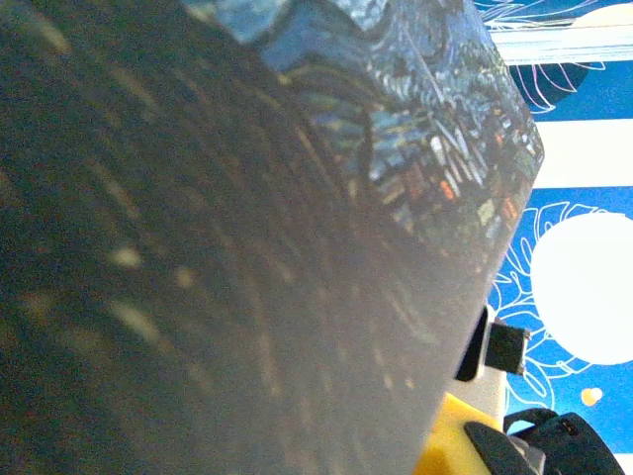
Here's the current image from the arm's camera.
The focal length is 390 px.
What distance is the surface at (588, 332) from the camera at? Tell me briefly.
From where the picture was taken, the surface at (588, 332) is about 24.0 inches away.

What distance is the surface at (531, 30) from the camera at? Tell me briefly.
From where the picture was taken, the surface at (531, 30) is about 24.2 inches away.

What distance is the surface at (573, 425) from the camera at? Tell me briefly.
From where the picture was taken, the surface at (573, 425) is about 9.0 inches away.

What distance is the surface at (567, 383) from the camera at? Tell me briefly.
From where the picture was taken, the surface at (567, 383) is about 23.7 inches away.

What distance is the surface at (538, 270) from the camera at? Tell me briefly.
From where the picture was taken, the surface at (538, 270) is about 24.4 inches away.

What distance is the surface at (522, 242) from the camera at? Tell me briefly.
From where the picture was taken, the surface at (522, 242) is about 24.6 inches away.

